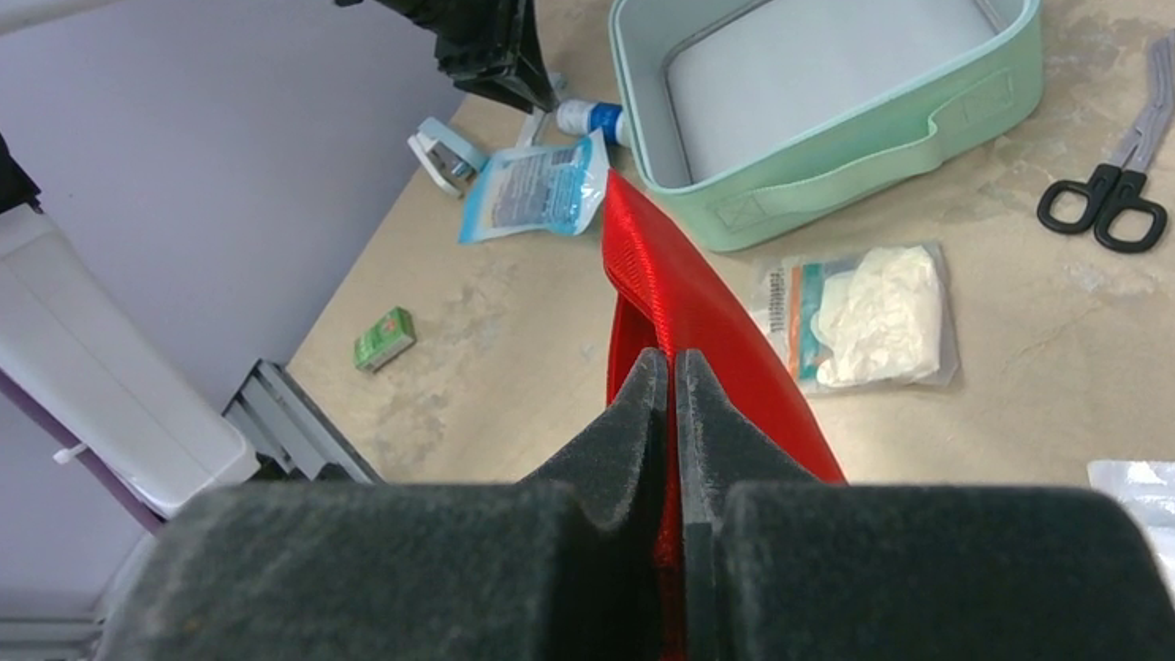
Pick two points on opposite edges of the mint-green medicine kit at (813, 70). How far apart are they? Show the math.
Physical span ~ 27.4 cm
Opposite edges: (618, 79), (1042, 60)
Span in the image = sqrt((1042 - 618)**2 + (79 - 60)**2) = 424 px
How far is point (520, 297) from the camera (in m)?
0.576
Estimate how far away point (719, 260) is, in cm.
49.4
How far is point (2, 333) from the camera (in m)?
0.335
